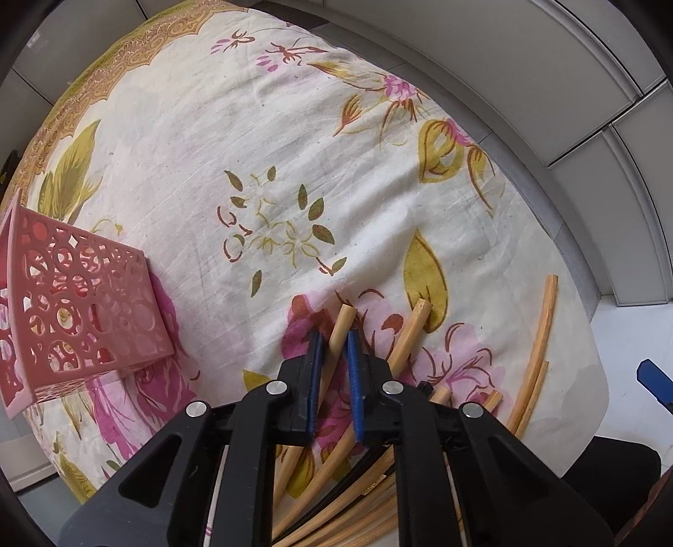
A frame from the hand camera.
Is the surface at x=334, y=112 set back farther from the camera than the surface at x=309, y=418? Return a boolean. True
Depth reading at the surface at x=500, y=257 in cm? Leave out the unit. 13.0
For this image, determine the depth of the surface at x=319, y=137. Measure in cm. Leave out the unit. 13.8
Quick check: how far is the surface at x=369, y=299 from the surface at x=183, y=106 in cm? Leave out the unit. 19.7
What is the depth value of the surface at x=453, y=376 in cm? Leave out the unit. 12.4
